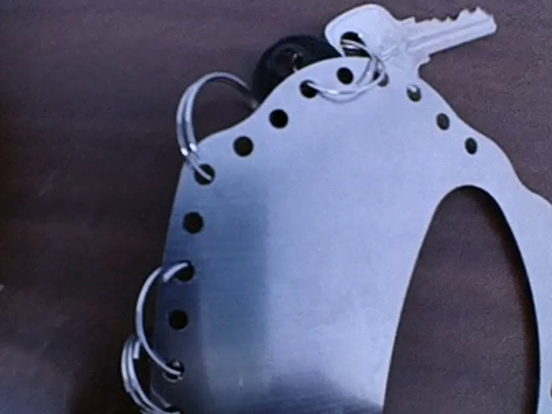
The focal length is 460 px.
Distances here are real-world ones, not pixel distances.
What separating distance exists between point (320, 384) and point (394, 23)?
0.09 m

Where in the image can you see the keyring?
(327, 279)

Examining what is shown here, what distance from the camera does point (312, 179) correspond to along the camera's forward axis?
99 millimetres

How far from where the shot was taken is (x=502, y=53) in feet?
0.39

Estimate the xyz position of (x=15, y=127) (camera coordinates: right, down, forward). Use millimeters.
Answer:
(-59, -18, 93)

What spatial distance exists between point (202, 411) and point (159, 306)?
0.02m

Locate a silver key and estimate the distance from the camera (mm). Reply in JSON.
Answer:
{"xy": [402, 30], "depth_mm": 111}

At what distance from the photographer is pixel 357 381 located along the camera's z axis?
0.10 metres

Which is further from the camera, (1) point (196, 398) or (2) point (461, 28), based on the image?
(2) point (461, 28)

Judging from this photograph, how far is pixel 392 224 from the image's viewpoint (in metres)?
0.10

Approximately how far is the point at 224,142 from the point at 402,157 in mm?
41

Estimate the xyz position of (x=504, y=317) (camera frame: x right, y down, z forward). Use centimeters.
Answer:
(6.2, 2.9, 11.2)

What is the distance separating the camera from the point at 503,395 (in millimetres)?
111

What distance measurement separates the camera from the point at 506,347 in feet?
0.37

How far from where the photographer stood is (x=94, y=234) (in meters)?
0.10

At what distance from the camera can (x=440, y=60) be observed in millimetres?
113

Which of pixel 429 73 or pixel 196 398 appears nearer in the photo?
pixel 196 398

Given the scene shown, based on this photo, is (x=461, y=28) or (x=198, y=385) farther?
(x=461, y=28)
